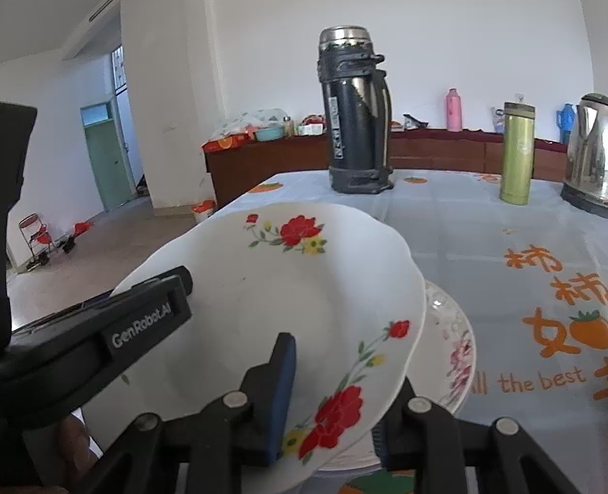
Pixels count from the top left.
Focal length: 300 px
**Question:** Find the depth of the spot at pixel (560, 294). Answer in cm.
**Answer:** Approximately 21cm.

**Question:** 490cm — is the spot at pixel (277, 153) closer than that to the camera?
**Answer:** yes

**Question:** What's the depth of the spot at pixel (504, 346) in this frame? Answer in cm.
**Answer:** Close to 18cm.

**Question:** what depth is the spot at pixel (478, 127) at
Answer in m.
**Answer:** The depth is 2.01m.

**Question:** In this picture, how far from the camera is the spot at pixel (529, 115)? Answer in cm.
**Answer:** I'd say 36cm.

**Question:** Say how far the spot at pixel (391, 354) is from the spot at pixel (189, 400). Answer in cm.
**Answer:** They're about 10cm apart.

